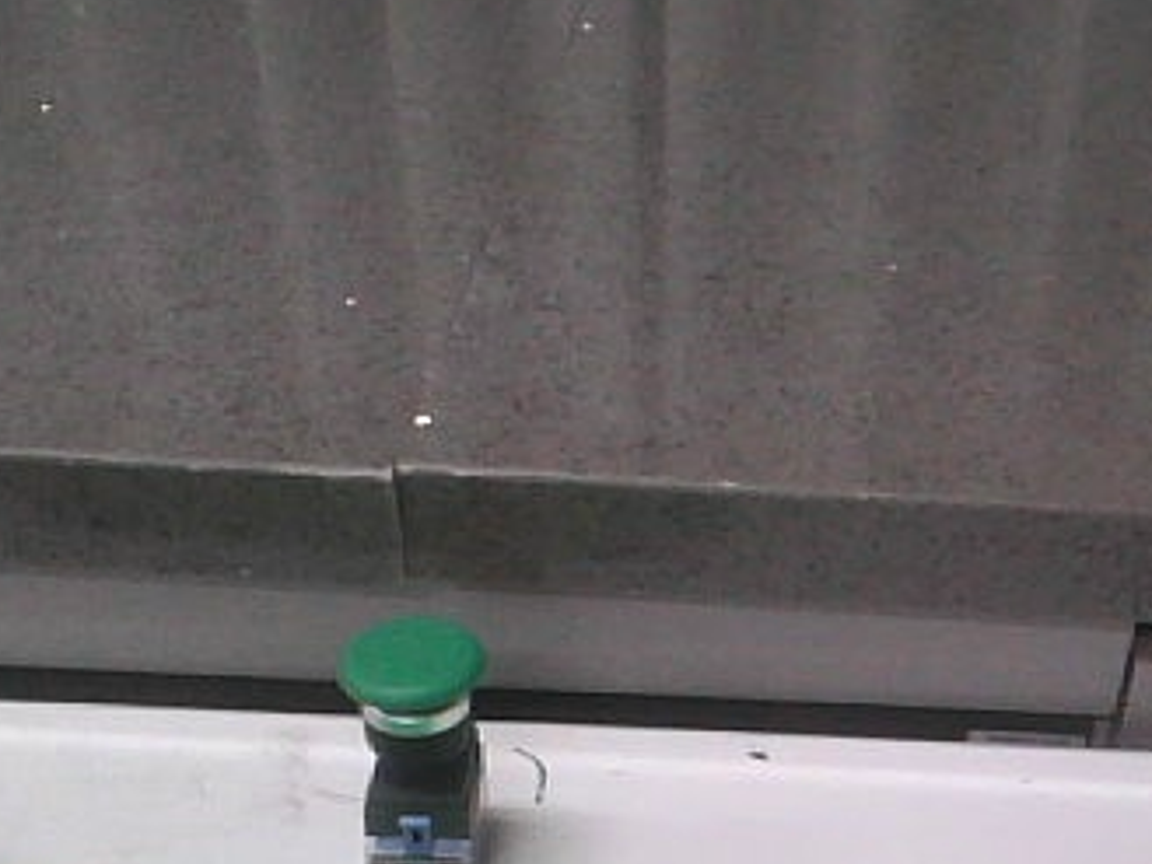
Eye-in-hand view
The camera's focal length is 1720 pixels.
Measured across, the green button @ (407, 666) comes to 4 centimetres.
